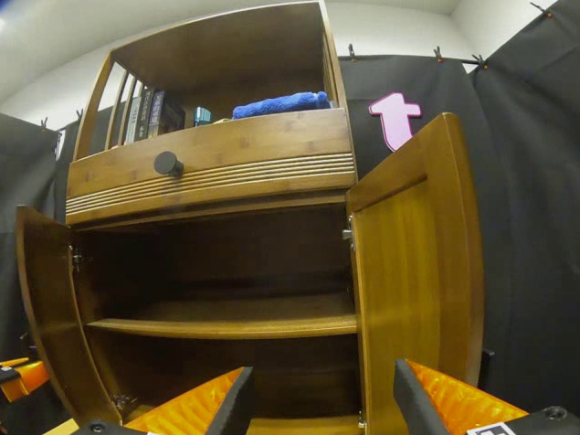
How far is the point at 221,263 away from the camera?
2.620ft

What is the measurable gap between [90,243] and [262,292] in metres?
0.466

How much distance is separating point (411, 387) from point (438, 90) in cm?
126.0

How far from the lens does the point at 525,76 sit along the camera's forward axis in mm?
722

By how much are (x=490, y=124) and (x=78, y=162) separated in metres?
1.381

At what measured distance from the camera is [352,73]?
106.0cm

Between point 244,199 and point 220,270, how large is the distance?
41.0 cm

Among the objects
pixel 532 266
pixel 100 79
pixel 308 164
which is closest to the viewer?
pixel 308 164

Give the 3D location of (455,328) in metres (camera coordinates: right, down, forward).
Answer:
(0.098, 0.073, 0.141)

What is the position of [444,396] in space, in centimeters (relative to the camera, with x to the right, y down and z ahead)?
(6.4, 8.4, 8.8)

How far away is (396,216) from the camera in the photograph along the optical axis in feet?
0.801

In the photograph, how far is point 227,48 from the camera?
27.20 inches

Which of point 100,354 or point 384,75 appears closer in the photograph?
point 100,354

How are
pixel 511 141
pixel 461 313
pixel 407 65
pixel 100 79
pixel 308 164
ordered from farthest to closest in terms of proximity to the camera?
1. pixel 407 65
2. pixel 511 141
3. pixel 100 79
4. pixel 308 164
5. pixel 461 313

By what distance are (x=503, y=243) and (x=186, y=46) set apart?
1.261m

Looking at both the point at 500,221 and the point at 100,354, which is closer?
the point at 100,354

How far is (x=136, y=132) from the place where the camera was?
708 millimetres

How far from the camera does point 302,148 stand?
453 mm

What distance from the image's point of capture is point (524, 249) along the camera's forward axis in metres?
0.792

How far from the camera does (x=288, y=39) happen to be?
0.665m

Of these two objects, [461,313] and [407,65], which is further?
[407,65]

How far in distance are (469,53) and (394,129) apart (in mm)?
759

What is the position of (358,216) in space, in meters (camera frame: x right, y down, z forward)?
(0.092, -0.003, 0.388)
